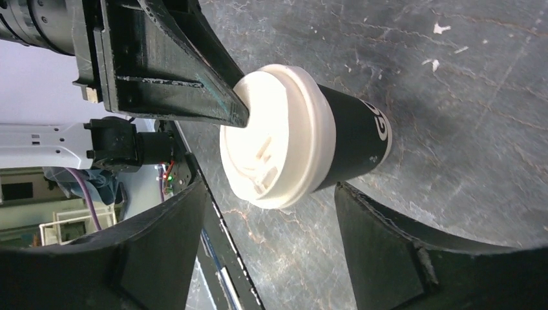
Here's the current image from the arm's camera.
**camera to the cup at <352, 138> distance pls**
175 millimeters

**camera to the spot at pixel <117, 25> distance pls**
156 millimeters

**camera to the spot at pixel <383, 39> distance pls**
229 millimeters

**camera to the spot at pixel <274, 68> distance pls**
163 millimeters

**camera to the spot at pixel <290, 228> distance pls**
320 millimeters

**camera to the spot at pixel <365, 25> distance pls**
240 millimeters

